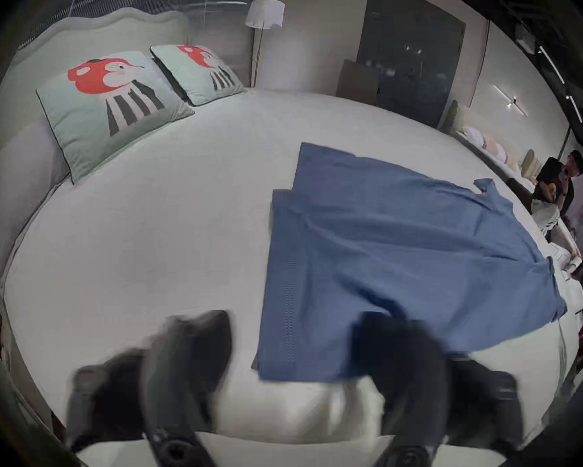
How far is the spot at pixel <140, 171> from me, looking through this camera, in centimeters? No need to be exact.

About 24 cm.

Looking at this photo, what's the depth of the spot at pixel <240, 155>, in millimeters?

It's about 283 mm away.

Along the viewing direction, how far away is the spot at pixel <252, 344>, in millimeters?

Looks like 114 mm.

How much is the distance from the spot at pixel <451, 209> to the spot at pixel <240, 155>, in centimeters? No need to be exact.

36 cm or so.

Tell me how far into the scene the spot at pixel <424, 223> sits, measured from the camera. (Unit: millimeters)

I'd estimate 209 mm.

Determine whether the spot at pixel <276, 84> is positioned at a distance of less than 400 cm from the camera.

Yes

